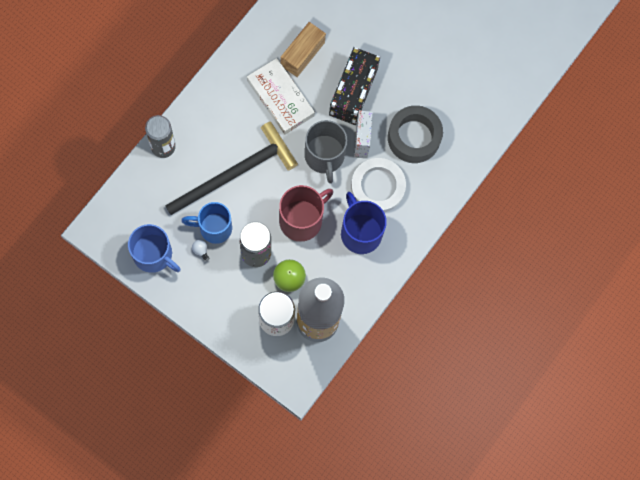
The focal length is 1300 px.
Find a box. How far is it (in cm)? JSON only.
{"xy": [280, 96], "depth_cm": 280.1}
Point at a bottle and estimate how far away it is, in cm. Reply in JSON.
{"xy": [319, 309], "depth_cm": 245.1}
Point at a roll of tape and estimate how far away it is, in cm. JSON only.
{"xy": [420, 117], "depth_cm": 279.8}
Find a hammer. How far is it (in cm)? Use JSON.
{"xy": [239, 169], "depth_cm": 276.2}
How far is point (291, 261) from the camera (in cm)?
269.0
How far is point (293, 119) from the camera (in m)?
2.790
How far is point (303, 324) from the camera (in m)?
2.581
